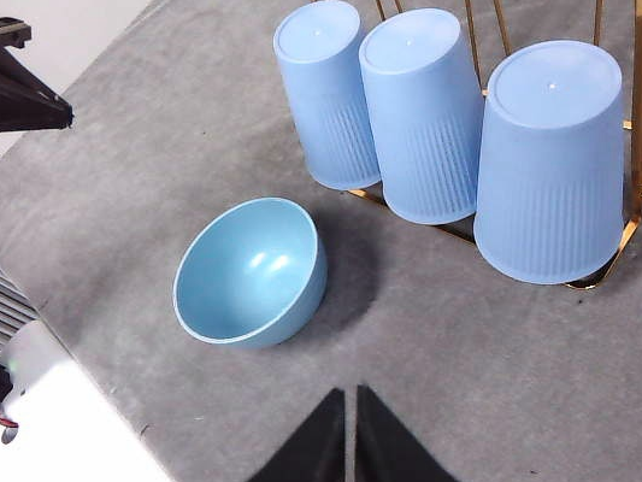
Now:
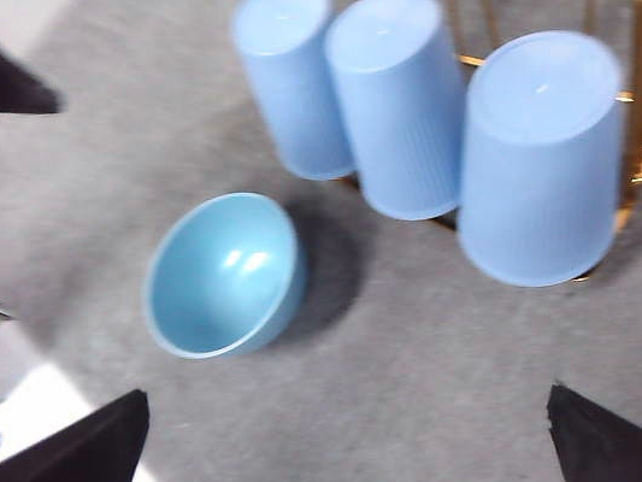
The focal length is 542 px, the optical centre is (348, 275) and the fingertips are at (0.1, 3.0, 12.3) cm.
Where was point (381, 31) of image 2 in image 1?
[408, 41]
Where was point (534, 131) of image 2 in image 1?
[544, 119]
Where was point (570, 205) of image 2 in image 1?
[577, 194]
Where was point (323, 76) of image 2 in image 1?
[352, 87]
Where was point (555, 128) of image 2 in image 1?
[564, 117]
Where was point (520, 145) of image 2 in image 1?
[532, 131]
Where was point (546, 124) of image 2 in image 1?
[555, 113]
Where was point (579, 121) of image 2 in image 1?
[586, 110]
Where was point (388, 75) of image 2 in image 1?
[413, 78]
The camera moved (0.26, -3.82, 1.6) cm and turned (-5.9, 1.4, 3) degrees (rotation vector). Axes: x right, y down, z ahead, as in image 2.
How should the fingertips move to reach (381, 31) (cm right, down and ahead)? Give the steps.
Same point in image 1: (408, 41)
Lens distortion: small
Corrected for the turn = (408, 41) rotated by (5.9, -1.4, -3) degrees = (383, -31)
Disparity in y = -31 - 31 = -62 px
Pixels from centre = -31 - 275 = -306 px
Depth = (focal length * move down - pixels from centre * move ahead) / disparity = (542 * (-3.82) - (-306) * 1.6) / (-62) = (-2070.44 - (-489.6)) / (-62) = -1580.84 / (-62) = 25.5 cm
Right of the camera = (x - centre x) * depth / focal length = (381 - 348) * 25.5 / 542 = 1.6 cm
Down from the camera = (y - centre y) * depth / focal length = (31 - 275) * 25.5 / 542 = -11.5 cm
Offset = (right, down, depth) - fingertips = (1.6, -11.5, 25.5) - (0.1, 3.0, 12.3) = (1.5, -14.5, 13.2) cm
Would closing now pinch that exact spot? no
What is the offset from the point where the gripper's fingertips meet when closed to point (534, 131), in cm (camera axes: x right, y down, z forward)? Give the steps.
Same point in image 1: (544, 119)
Lens distortion: small
Corrected for the turn = (544, 119) rotated by (5.9, -1.4, -3) degrees = (526, 48)
Disparity in y = 48 - 131 = -83 px
Pixels from centre = 48 - 275 = -227 px
Depth = (focal length * move down - pixels from centre * move ahead) / disparity = (542 * (-3.82) - (-227) * 1.6) / (-83) = (-2070.44 - (-363.2)) / (-83) = -1707.24 / (-83) = 20.6 cm
Right of the camera = (x - centre x) * depth / focal length = (534 - 348) * 20.6 / 542 = 7.1 cm
Down from the camera = (y - centre y) * depth / focal length = (131 - 275) * 20.6 / 542 = -5.5 cm
Offset = (right, down, depth) - fingertips = (7.1, -5.5, 20.6) - (0.1, 3.0, 12.3) = (7.0, -8.5, 8.3) cm
Would closing now pinch that exact spot? no
